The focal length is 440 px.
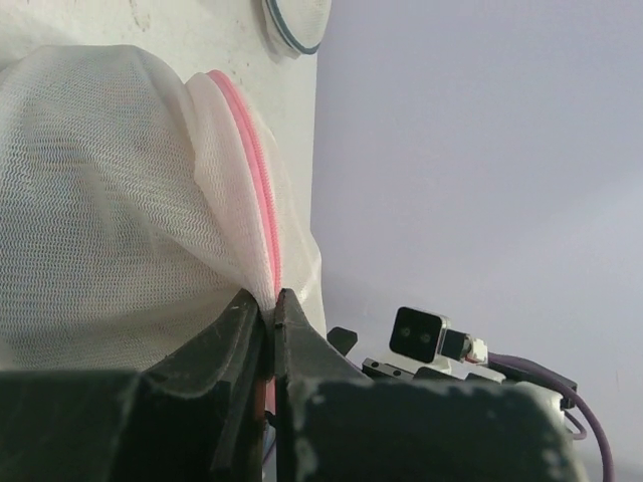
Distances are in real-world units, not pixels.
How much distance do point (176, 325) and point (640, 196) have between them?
795 mm

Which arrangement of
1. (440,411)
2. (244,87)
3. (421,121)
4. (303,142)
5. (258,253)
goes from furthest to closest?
(421,121) → (303,142) → (244,87) → (258,253) → (440,411)

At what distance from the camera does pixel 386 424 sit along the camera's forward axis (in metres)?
0.031

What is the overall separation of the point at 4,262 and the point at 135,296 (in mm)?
42

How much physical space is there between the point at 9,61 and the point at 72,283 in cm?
12.9

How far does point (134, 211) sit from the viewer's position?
0.467ft

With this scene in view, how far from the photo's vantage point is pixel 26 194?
0.452ft

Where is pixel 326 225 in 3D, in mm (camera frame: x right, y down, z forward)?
(7, -29, 830)

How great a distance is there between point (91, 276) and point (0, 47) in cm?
13.2

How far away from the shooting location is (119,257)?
14.4cm

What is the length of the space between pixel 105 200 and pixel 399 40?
763 mm

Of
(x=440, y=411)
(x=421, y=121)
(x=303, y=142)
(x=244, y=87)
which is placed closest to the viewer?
(x=440, y=411)

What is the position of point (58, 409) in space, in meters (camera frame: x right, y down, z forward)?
(-0.019, 0.012, 0.030)

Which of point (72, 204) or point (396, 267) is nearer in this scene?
point (72, 204)

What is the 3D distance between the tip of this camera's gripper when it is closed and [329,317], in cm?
70.5

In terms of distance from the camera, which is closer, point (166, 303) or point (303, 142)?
point (166, 303)

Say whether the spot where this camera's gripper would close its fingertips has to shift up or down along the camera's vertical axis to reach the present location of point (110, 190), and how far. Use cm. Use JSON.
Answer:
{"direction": "up", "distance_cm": 3.6}

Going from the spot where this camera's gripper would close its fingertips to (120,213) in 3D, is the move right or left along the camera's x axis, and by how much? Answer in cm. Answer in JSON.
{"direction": "left", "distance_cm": 5.1}

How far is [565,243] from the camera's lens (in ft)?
2.440

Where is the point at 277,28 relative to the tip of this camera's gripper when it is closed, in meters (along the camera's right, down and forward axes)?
(-0.032, -0.260, 0.344)

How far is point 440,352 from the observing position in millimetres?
370

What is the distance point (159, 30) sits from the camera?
1.011 ft

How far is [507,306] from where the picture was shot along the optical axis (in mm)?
769

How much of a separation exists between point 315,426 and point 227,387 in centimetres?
4.0

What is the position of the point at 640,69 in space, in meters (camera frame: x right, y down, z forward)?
(0.489, -0.264, 0.710)

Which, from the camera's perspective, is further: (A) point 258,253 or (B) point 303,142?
(B) point 303,142

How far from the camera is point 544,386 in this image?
531 mm
